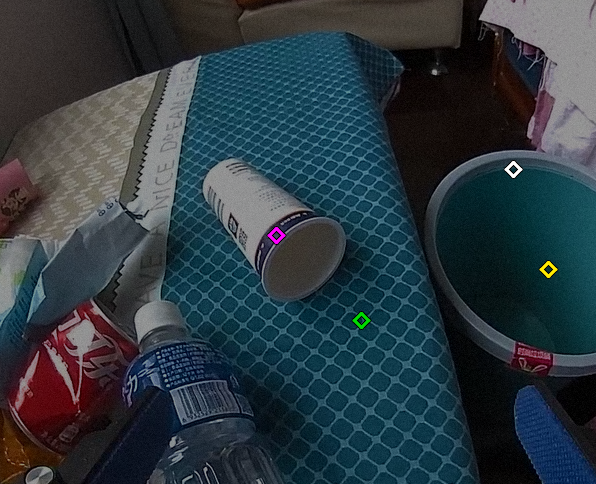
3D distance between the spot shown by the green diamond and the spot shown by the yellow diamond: 13.5 inches
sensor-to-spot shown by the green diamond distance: 9.8 inches
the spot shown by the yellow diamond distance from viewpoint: 17.9 inches
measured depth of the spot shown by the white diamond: 15.3 inches
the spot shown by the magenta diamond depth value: 9.2 inches
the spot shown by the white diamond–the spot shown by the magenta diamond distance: 11.4 inches
